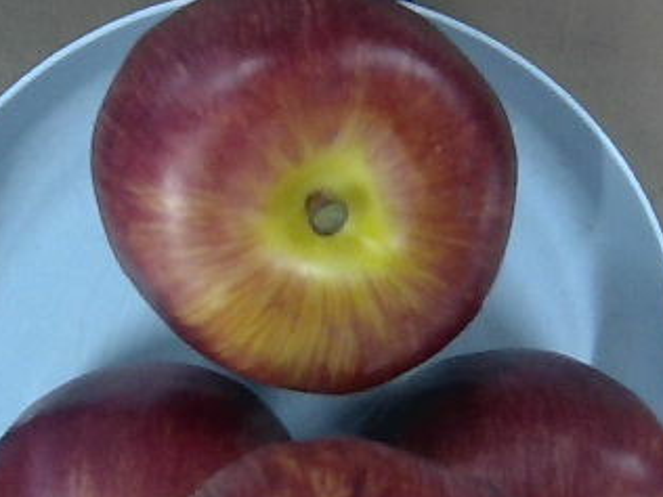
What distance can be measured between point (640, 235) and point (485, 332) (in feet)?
0.14

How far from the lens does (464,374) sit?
0.20m

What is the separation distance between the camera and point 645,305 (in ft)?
0.75

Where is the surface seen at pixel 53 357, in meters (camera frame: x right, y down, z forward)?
(-0.067, 0.026, 0.231)

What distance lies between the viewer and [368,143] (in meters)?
0.16

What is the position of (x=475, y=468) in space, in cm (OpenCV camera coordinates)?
(2.7, 4.1, 18.2)

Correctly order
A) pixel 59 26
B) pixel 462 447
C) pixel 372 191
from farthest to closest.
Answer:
pixel 59 26, pixel 462 447, pixel 372 191

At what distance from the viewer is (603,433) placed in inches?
7.26

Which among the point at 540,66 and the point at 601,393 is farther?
the point at 540,66

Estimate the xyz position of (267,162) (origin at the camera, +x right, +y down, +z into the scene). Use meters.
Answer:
(-0.010, -0.014, 0.158)

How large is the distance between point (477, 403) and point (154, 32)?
93 mm

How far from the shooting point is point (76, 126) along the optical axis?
21.5 cm

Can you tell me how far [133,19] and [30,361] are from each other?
88mm

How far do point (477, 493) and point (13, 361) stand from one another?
0.14m

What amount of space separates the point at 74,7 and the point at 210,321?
93mm

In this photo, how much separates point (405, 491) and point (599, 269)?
0.402 feet

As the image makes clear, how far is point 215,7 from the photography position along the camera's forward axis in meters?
0.17

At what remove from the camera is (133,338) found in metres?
0.23

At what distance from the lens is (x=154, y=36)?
16.9 centimetres

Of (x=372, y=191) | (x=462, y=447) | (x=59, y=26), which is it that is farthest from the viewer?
(x=59, y=26)

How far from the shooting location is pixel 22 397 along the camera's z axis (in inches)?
9.15

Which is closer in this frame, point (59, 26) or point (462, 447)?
point (462, 447)
